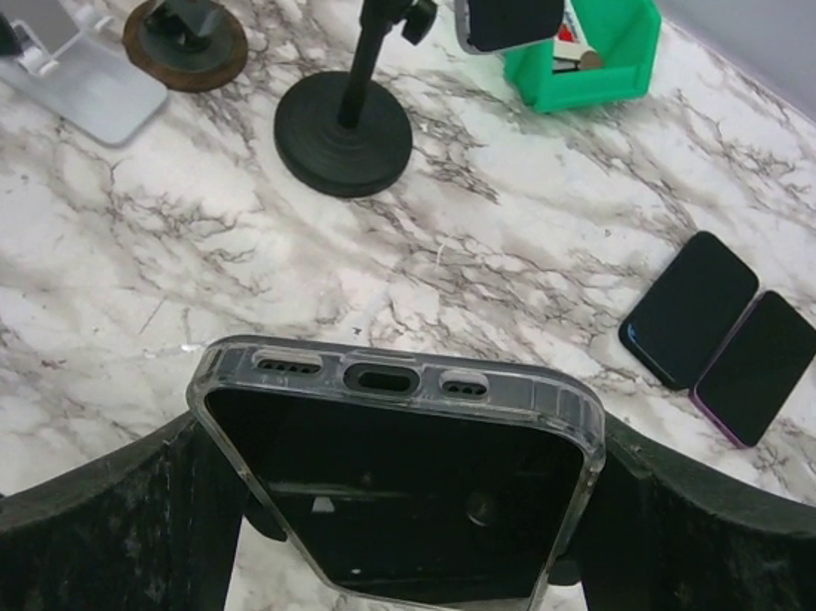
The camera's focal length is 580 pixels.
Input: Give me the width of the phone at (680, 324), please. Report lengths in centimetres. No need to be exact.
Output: Probably around 8 centimetres.
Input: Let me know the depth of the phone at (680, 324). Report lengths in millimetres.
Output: Close to 493 millimetres.
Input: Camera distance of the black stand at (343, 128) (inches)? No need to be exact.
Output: 18 inches.
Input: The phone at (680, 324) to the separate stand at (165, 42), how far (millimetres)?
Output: Estimated: 477 millimetres.
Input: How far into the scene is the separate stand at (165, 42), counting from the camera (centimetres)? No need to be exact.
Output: Its depth is about 45 centimetres.
